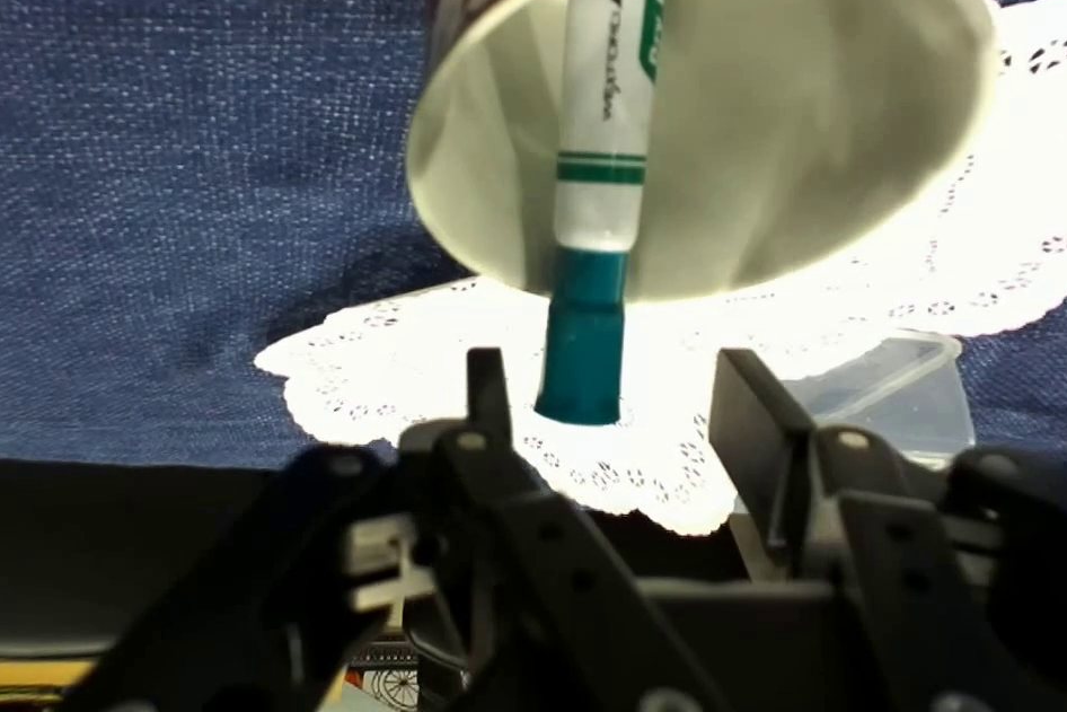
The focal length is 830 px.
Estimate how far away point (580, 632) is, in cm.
7.9
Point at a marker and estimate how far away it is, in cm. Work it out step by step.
Pixel: (600, 199)
Edges: (556, 180), (643, 187)
Apparent span = √((643 − 556)² + (187 − 180)²) = 87 px
Actual span ≈ 1.6 cm
Distance = focal length × actual span / apparent span = 830 × 1.6 / 87 = 15.3 cm
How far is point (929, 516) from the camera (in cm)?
10.0
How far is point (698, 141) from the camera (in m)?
0.169
